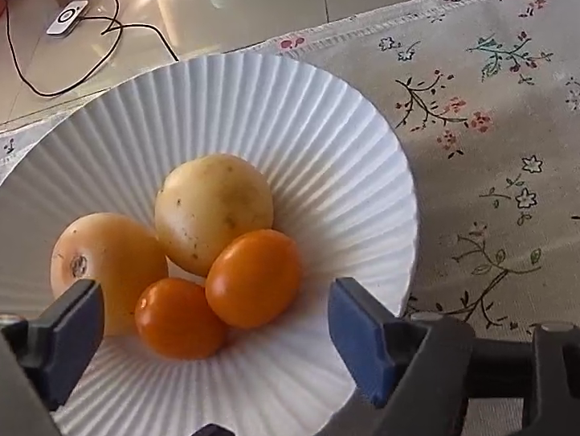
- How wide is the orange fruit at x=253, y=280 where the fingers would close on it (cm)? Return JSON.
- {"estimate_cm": 3.8}
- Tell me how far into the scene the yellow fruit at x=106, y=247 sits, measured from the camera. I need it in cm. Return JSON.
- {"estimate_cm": 22.9}
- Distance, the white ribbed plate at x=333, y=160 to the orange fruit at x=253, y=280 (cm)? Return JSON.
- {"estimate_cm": 6.2}
